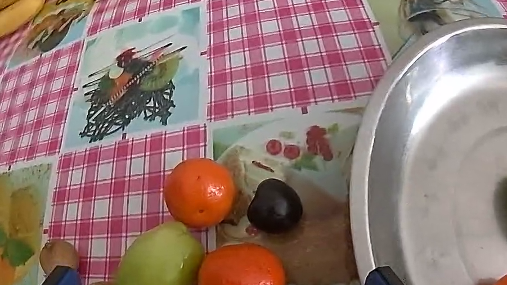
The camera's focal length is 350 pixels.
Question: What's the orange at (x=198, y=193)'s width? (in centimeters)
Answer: 3.6 centimeters.

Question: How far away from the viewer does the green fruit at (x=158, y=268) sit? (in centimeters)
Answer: 15.6 centimeters.

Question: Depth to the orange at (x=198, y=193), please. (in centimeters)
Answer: 16.9 centimeters.

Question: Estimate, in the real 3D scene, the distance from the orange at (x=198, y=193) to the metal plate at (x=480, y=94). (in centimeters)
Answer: 18.4 centimeters.

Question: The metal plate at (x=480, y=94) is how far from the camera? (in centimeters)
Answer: 16.8 centimeters.

